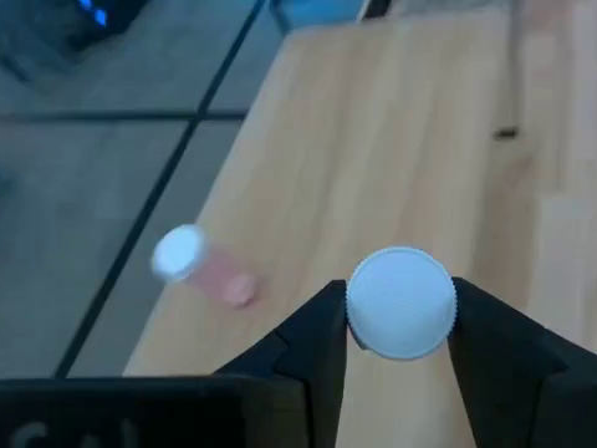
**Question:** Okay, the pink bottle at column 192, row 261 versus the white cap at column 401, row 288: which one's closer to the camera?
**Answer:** That's the white cap.

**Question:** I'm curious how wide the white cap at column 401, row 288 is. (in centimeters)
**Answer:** Maybe 2.5 cm.

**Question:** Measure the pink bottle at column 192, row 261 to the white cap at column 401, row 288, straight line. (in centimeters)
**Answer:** Approximately 13.6 cm.

